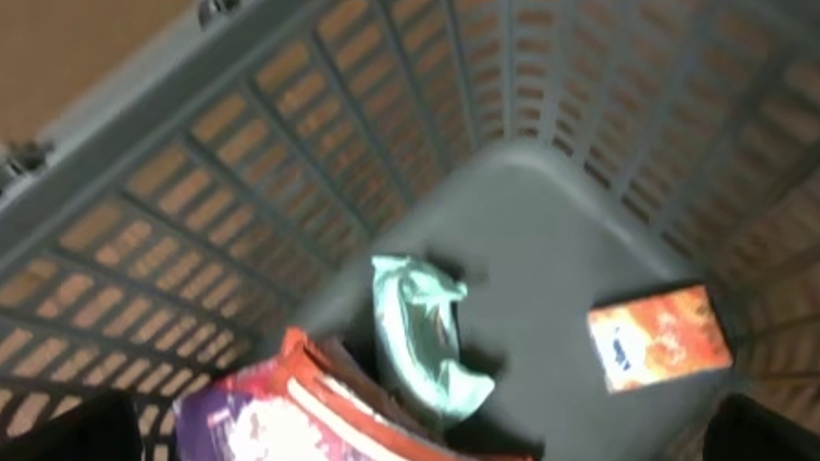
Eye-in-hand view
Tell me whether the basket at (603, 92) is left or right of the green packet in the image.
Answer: right
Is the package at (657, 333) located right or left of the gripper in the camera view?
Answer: right
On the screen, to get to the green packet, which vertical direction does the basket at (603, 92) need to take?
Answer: down
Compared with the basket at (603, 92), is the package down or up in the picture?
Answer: down
